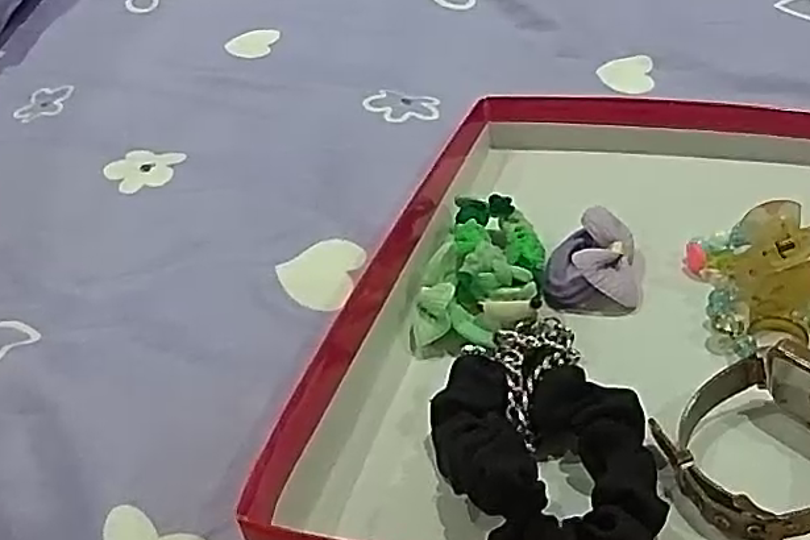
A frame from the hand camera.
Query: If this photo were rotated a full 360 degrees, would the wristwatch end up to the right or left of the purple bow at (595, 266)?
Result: right
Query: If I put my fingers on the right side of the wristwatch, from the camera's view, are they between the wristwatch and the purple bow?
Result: no
